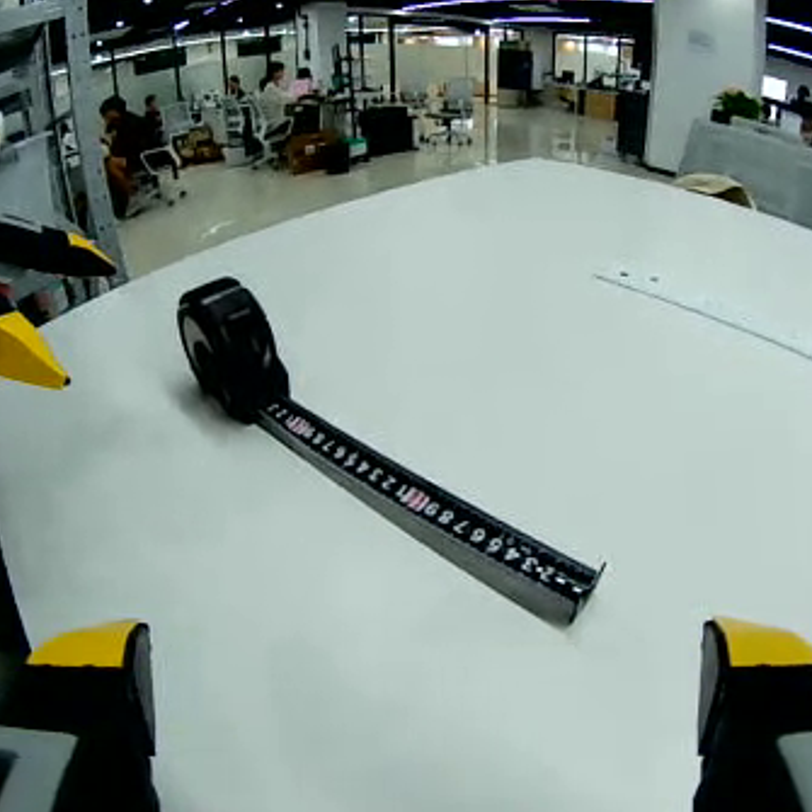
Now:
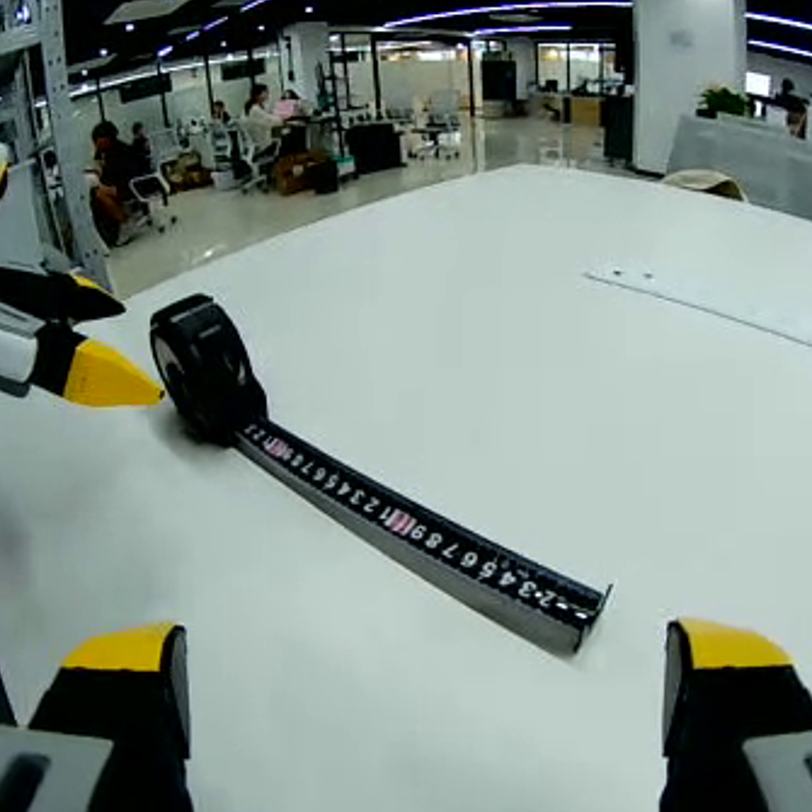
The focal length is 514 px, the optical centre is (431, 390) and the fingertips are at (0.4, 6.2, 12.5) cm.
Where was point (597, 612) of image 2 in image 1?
[592, 586]
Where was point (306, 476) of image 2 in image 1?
[327, 453]
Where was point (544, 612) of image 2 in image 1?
[544, 585]
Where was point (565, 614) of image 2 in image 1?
[562, 588]
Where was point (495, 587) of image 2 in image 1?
[501, 561]
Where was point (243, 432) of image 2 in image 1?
[266, 410]
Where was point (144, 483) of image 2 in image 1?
[167, 456]
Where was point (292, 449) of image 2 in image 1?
[313, 428]
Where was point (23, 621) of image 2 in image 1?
[49, 585]
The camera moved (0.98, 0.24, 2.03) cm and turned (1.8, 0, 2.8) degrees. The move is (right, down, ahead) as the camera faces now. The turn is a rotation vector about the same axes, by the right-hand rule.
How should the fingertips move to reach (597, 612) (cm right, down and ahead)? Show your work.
Same point in image 1: (592, 586)
Lens distortion: too large to triangulate
Depth by eye ≈ 18.7 cm
Right of the camera ≈ 6.7 cm
Down from the camera ≈ 9.0 cm
Offset = (right, down, depth) − fingertips = (6.7, 9.0, 18.7) − (0.4, 6.2, 12.5) = (6.3, 2.8, 6.2) cm
Between the fingers? no
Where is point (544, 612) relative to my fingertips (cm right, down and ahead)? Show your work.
Same point in image 1: (544, 585)
Lens distortion: too large to triangulate
Depth by eye ≈ 18.9 cm
Right of the camera ≈ 4.5 cm
Down from the camera ≈ 8.9 cm
Offset = (right, down, depth) − fingertips = (4.5, 8.9, 18.9) − (0.4, 6.2, 12.5) = (4.1, 2.7, 6.4) cm
Between the fingers? no
